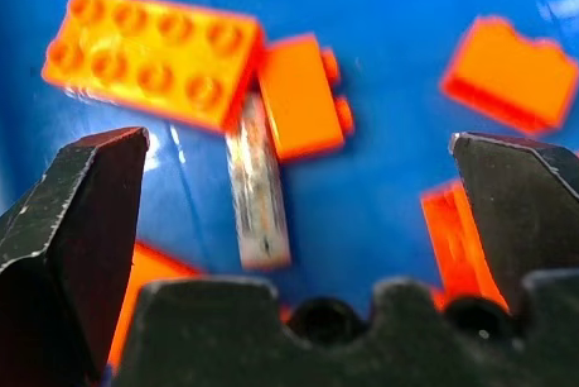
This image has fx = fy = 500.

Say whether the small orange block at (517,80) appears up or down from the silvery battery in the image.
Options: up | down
up

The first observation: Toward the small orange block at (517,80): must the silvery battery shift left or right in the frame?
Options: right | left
right

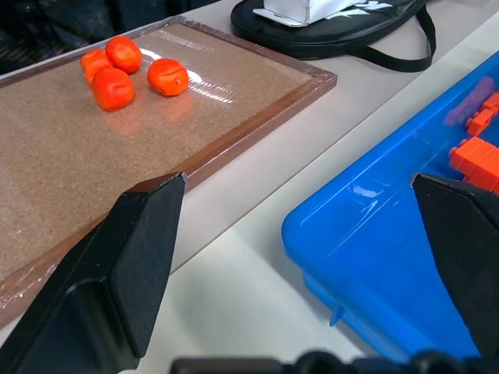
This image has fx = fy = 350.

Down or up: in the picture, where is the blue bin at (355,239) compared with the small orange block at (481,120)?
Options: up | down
down

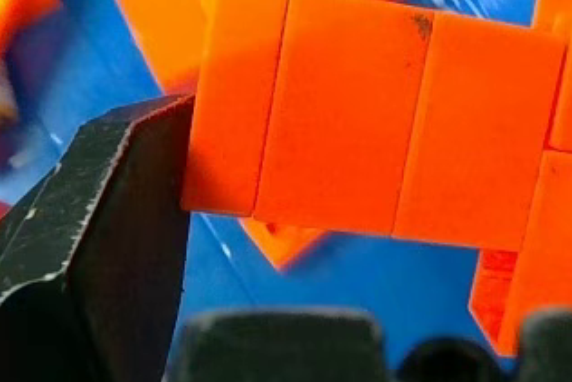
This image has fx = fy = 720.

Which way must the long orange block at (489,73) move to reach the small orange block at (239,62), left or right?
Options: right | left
left

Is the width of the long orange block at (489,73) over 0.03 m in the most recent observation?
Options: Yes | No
No

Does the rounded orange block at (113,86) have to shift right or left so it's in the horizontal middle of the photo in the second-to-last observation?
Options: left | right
right

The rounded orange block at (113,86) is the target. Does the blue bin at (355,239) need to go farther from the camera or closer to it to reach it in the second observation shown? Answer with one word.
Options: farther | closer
farther

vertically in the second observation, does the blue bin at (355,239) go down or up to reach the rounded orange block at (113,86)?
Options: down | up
up

